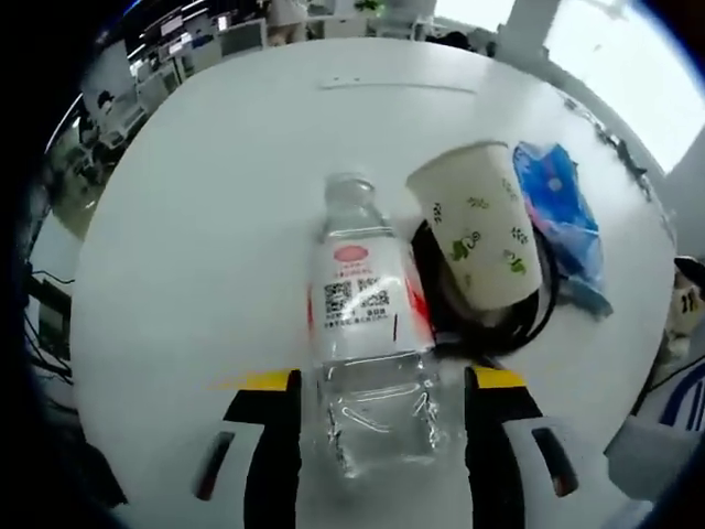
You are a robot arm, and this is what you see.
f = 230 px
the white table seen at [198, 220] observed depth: 16.1 cm.
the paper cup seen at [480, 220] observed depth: 10.0 cm.
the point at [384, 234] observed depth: 10.8 cm.
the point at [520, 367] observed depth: 13.3 cm.
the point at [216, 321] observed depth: 13.0 cm.
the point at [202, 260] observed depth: 14.6 cm.
